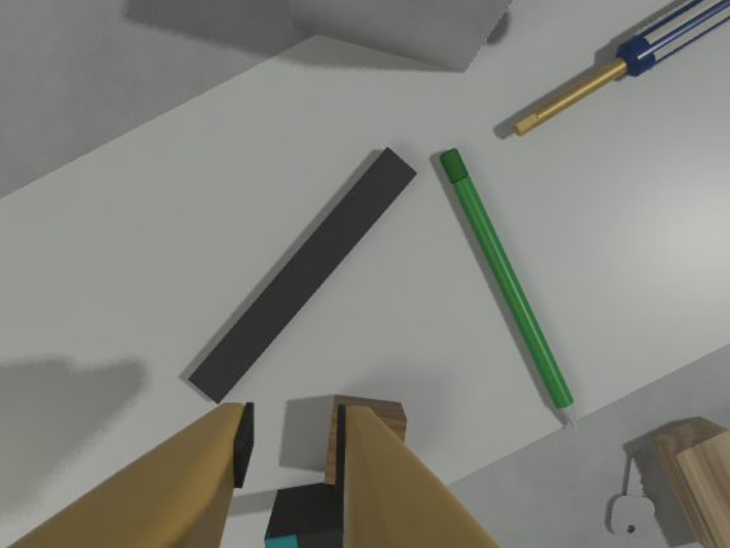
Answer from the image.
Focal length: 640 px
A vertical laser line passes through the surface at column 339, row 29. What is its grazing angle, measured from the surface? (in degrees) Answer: 0
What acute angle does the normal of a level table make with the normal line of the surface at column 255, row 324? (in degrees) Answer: 0
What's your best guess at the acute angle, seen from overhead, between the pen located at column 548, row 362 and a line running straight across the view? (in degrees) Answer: 64
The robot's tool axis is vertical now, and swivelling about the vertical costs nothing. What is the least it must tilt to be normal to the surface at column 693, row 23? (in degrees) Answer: 8
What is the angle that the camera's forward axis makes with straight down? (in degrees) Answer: 3
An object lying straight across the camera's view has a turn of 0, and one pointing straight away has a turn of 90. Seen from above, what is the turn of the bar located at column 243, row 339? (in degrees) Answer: 49
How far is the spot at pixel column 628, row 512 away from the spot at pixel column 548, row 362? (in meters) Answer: 0.09
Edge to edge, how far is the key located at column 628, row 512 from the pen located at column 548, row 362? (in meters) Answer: 0.03
